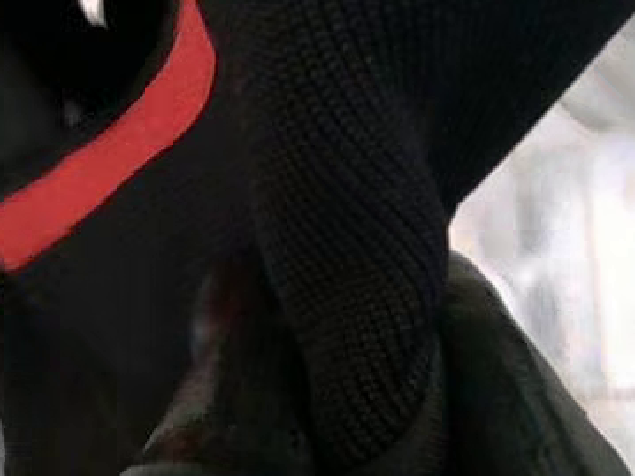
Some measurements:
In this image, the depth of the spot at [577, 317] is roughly 33.1 inches.
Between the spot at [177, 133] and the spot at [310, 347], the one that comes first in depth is the spot at [310, 347].
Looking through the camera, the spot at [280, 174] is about 2.4 inches away.
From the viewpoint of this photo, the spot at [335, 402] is 2.4 inches away.
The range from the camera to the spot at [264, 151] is 2.4 inches.
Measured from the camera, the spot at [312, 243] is 2.4 inches away.
